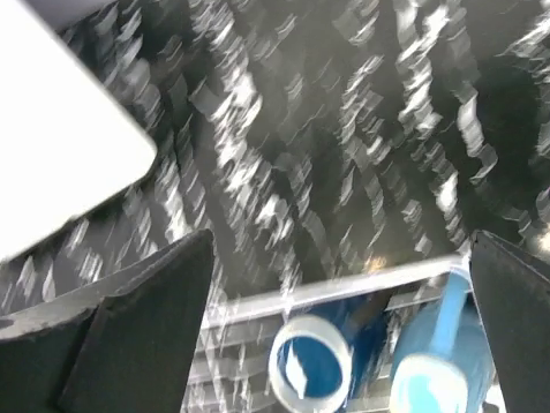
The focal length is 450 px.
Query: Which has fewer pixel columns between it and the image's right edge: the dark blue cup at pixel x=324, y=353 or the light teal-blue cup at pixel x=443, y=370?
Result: the light teal-blue cup
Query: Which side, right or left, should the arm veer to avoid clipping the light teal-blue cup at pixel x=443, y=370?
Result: left
